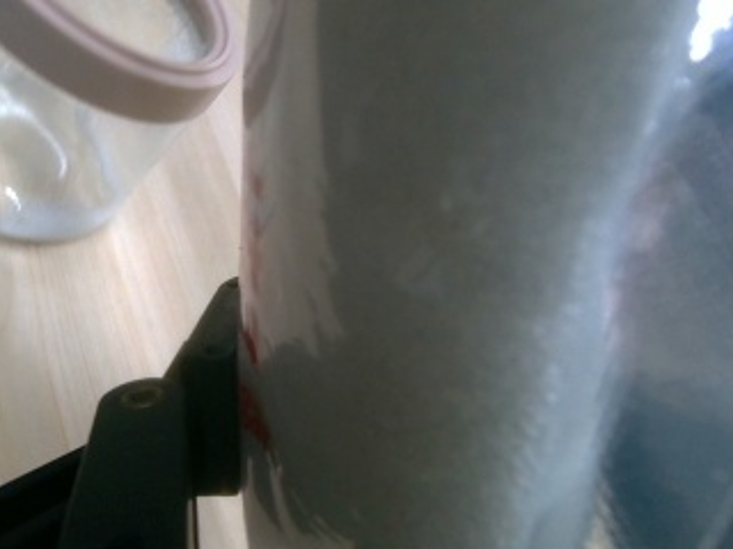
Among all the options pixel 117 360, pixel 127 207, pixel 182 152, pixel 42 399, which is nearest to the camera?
pixel 42 399

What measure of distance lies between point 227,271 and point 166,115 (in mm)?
109

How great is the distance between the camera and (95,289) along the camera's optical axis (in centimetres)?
18.0

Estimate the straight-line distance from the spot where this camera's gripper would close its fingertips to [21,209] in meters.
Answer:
0.14

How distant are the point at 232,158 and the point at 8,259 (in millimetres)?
138

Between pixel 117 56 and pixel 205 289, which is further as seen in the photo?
pixel 205 289

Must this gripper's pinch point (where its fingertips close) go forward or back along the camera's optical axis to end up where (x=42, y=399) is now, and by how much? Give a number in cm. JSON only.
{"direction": "forward", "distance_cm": 3.8}

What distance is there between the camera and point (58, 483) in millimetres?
62

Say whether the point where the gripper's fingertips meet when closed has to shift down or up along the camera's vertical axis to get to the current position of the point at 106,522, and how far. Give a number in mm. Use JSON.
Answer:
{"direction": "down", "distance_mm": 19}

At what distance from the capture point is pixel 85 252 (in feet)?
0.60

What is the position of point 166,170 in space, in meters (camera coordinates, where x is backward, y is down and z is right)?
(-0.234, -0.051, -0.097)

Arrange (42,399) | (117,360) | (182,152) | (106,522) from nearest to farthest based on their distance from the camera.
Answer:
(106,522), (42,399), (117,360), (182,152)

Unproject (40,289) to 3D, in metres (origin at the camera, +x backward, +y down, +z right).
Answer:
(-0.165, 0.005, -0.114)

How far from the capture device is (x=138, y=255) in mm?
201

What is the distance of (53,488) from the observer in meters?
0.06

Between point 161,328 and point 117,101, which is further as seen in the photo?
point 161,328

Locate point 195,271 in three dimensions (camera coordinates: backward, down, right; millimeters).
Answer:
(-220, -2, -77)

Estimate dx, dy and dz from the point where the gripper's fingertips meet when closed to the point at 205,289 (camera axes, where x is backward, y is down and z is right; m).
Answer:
(-0.106, 0.000, -0.073)

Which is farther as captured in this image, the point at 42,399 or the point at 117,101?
the point at 42,399

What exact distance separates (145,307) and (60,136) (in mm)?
73

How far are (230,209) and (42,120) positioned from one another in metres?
0.09

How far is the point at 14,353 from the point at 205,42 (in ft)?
0.38

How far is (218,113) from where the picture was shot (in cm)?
28.5

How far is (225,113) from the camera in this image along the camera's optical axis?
0.949 feet

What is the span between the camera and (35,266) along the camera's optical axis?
16.7 cm

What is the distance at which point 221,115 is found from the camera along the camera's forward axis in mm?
285

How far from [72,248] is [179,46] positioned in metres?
0.09
